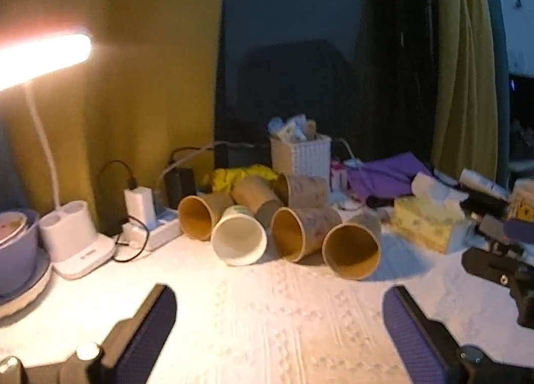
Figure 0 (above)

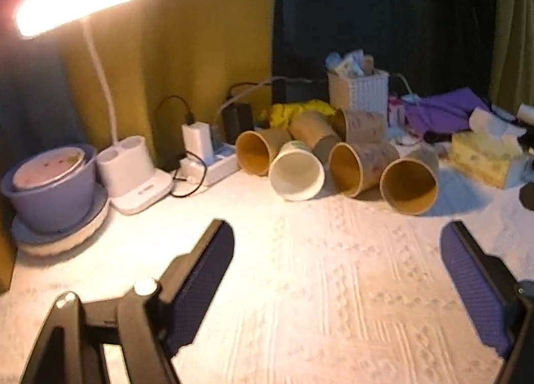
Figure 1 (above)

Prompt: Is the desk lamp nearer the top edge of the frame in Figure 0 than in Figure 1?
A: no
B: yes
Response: A

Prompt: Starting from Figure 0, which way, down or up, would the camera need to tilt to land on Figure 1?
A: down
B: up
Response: A

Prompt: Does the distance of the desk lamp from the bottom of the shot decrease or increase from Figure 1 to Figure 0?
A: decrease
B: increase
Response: A

